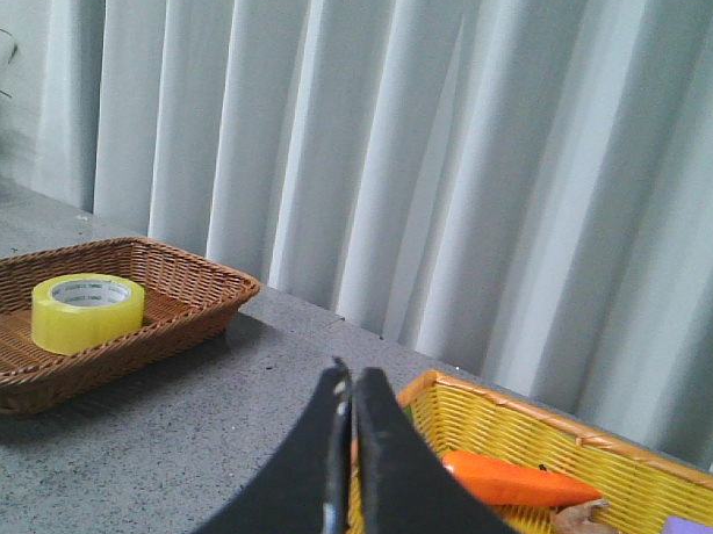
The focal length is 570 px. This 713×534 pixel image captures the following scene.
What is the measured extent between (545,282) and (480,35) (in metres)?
0.306

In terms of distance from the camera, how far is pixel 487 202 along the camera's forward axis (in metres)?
0.710

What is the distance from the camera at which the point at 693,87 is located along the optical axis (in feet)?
2.007

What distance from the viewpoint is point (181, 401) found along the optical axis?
1.858 feet

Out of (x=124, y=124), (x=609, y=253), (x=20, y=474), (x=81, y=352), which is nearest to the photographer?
(x=20, y=474)

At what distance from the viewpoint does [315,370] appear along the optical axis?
0.671 meters

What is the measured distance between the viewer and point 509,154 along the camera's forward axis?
69.0cm

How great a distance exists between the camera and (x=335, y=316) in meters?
0.830

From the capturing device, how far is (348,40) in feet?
2.442

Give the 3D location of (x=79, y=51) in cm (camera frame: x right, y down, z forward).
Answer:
(-47.9, -37.3, 98.3)

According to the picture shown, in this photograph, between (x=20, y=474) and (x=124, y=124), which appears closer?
(x=20, y=474)

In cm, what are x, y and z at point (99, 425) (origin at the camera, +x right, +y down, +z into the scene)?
(-22.8, 14.0, 51.2)

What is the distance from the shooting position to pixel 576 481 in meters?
0.494

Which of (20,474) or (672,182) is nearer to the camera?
(20,474)

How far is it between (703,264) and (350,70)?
48.2 centimetres

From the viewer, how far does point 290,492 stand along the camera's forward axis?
0.239 feet

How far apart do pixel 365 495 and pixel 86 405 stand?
20.63 inches

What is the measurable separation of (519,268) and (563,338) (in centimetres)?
10.1

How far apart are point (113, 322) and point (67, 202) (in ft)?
2.050

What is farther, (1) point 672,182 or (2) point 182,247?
(2) point 182,247

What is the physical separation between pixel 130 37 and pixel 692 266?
2.890 ft

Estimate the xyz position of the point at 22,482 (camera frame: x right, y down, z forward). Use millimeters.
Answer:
(-251, 162, 434)

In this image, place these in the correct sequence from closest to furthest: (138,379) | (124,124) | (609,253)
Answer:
(138,379), (609,253), (124,124)
